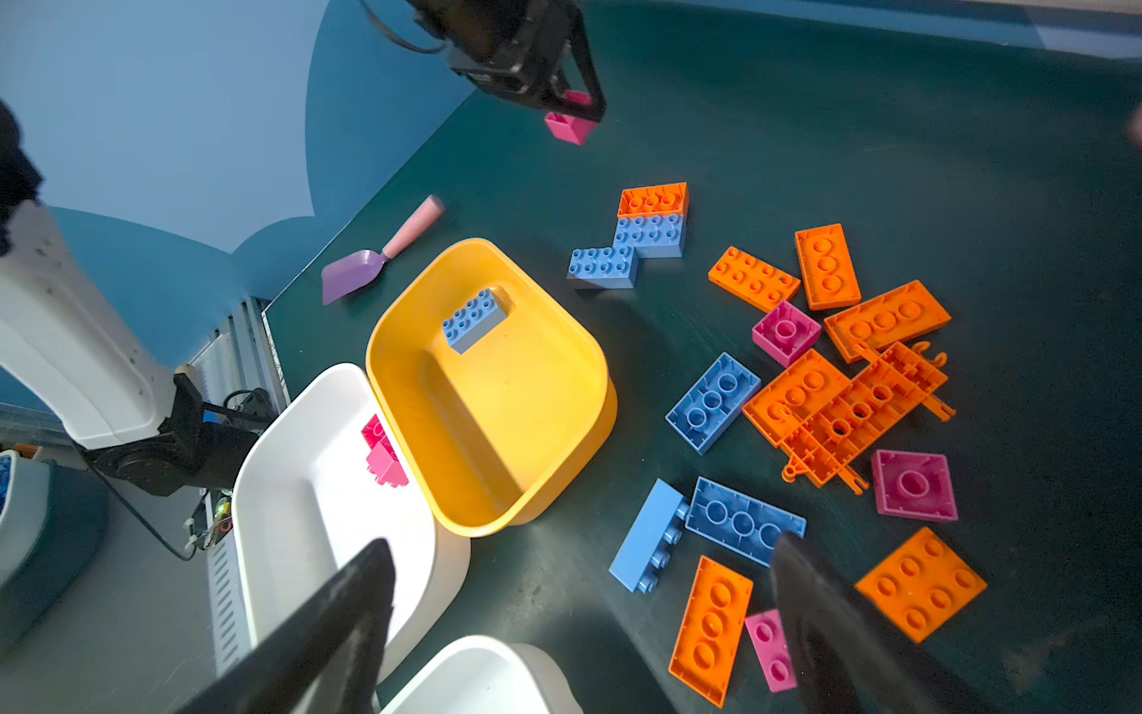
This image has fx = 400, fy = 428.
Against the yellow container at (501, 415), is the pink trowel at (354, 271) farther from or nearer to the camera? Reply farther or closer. Farther.
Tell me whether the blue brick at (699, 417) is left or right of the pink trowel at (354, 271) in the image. Right.
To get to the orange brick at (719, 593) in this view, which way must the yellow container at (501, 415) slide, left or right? Right.
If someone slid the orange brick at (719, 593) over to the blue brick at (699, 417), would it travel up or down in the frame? Up.
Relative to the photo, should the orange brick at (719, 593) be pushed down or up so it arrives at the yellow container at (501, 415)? Up.
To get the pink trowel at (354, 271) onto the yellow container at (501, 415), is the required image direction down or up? Down.
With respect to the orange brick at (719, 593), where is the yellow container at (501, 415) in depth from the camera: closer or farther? Farther.
